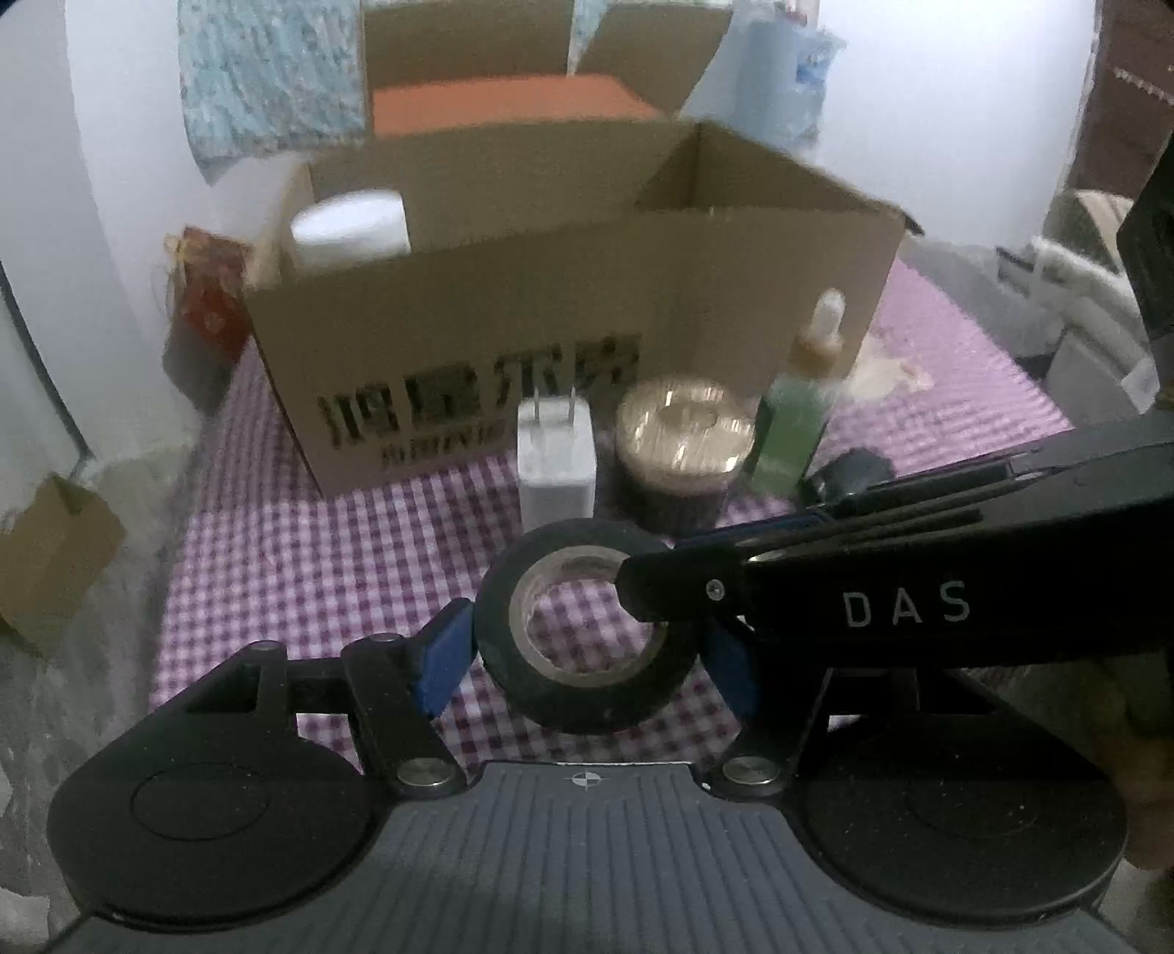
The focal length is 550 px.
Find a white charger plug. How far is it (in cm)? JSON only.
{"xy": [555, 462], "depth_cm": 19.4}
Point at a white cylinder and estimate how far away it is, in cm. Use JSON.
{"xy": [348, 232], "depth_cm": 19.1}
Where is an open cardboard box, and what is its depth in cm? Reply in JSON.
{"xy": [588, 293], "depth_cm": 20.9}
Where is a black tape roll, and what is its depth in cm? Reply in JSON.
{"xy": [588, 703], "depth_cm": 13.3}
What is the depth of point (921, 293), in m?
0.423
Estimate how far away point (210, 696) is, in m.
0.070
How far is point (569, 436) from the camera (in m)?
0.203
